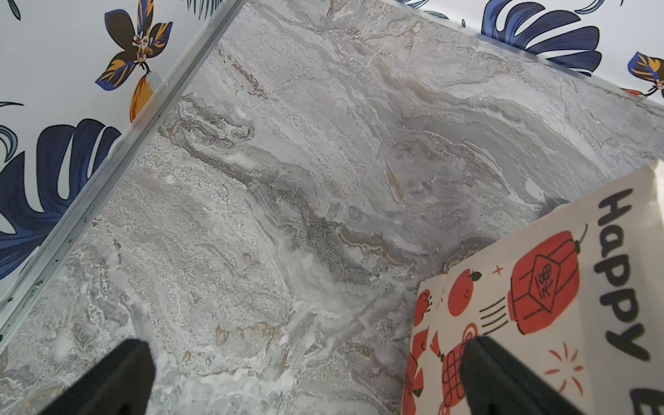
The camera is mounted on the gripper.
> How far back from the lens is the point at (42, 135)? No need to be exact.
0.30 m
> Which is nearer to us in this shot, the point at (524, 252) or the point at (437, 406)?
The point at (524, 252)
> From where this photo was taken, how far away is the point at (309, 329)? No need to be exact.
0.35 m
> the camera and the point at (619, 354) less than 0.07 m apart? True or false?
False
> At what distance from the camera does the point at (260, 39) appear? No need to be exact.
0.46 m
> How distant is the point at (619, 354) from the point at (222, 402)? No need to be exact.
0.29 m
